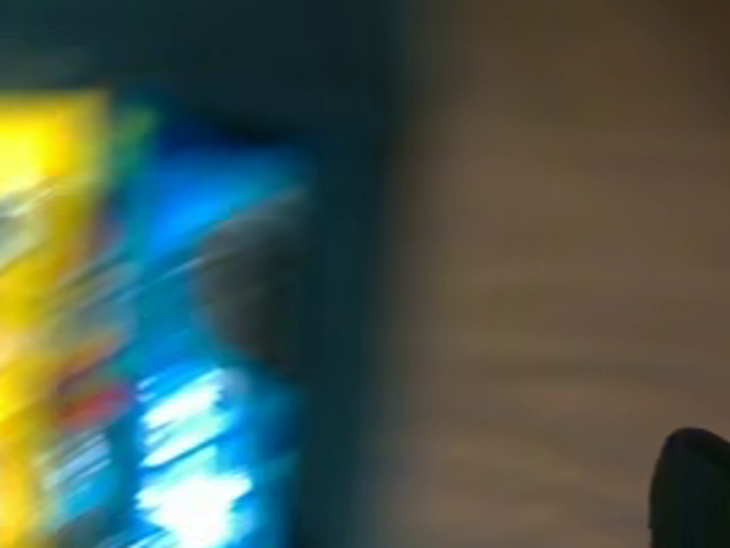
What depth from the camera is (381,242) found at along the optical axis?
26.9 centimetres

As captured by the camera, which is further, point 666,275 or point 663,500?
point 666,275

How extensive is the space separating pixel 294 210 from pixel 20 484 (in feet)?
0.312

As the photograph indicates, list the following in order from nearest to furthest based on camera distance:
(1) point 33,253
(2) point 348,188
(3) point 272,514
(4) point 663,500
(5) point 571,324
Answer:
1. (4) point 663,500
2. (1) point 33,253
3. (3) point 272,514
4. (2) point 348,188
5. (5) point 571,324

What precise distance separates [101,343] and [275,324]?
0.043 meters

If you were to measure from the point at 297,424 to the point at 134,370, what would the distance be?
1.76 inches

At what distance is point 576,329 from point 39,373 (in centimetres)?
16.1

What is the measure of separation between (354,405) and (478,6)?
0.126 metres

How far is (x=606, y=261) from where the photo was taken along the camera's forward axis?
0.284m

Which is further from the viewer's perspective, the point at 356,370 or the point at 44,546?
the point at 356,370

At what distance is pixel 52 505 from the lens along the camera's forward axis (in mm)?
213

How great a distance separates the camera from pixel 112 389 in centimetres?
21.4

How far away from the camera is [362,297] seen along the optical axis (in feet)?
0.881

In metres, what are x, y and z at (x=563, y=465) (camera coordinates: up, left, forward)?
(-0.057, -0.058, 0.286)

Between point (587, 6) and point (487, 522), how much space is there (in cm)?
16.0

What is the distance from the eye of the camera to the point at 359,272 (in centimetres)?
26.7

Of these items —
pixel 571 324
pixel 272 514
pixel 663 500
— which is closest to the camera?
pixel 663 500

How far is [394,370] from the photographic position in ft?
0.893

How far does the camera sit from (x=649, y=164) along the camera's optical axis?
0.935 feet

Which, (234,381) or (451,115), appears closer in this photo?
(234,381)

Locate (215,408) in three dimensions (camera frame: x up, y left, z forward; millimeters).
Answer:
(-33, 37, 218)

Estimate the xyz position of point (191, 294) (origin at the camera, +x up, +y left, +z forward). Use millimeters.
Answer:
(-5, 42, 212)

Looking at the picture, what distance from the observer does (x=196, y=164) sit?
20.9 centimetres
